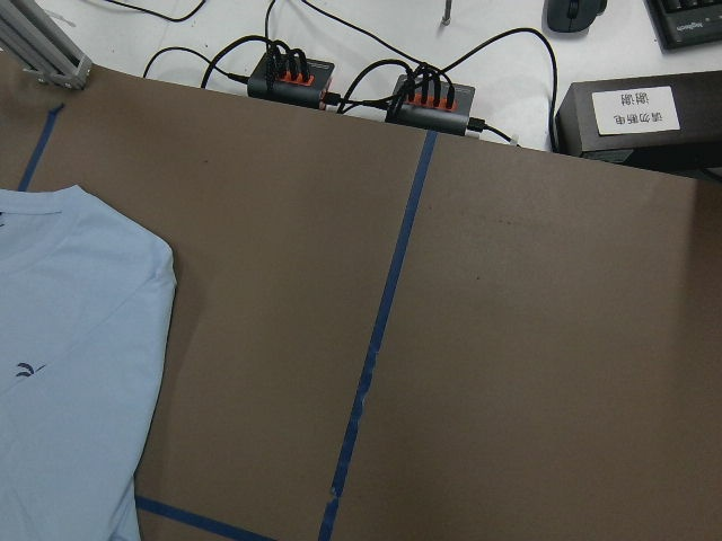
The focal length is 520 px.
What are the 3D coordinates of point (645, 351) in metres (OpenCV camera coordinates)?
(0.243, 0.071, 0.446)

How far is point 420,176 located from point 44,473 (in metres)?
0.441

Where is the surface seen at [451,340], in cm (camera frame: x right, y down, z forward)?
(8.0, 6.4, 46.4)

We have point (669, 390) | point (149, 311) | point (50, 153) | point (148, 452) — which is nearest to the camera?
point (669, 390)

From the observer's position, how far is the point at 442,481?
0.437 meters

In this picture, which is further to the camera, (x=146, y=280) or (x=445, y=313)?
(x=146, y=280)

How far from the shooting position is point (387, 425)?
452mm

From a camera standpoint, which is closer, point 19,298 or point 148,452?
point 148,452

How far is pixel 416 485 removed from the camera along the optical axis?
43.8 centimetres

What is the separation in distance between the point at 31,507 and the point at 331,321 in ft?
1.030

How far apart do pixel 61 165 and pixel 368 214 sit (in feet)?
1.086

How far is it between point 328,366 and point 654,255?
0.308 meters

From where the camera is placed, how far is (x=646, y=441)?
0.429 meters

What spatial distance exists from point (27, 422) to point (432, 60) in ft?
1.935

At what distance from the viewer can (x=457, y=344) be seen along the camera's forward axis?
1.519ft

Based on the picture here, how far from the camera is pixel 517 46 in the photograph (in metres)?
0.643

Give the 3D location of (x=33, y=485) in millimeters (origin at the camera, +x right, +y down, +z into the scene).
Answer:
(-296, 195, 467)

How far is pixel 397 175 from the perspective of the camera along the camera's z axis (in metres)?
0.508

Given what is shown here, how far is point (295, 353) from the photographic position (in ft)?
1.560

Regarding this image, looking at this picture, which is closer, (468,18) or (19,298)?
(19,298)

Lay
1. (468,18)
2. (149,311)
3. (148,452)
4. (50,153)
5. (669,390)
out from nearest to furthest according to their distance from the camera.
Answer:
(669,390)
(148,452)
(149,311)
(50,153)
(468,18)

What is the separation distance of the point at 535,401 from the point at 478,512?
102 millimetres

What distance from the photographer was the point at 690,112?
0.530m
